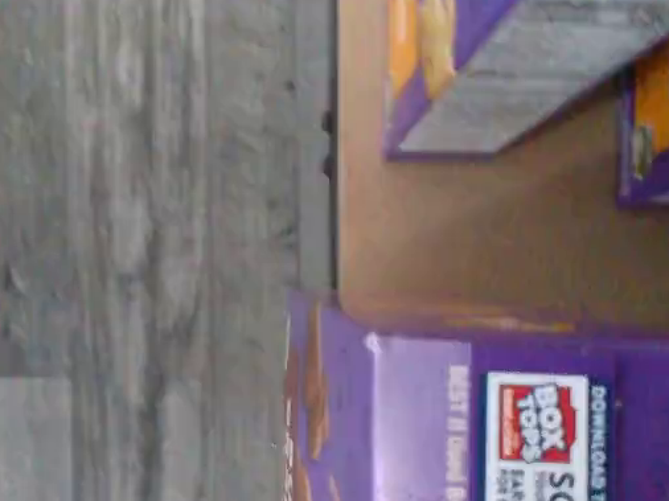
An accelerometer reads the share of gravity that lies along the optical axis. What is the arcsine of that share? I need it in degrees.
approximately 84 degrees
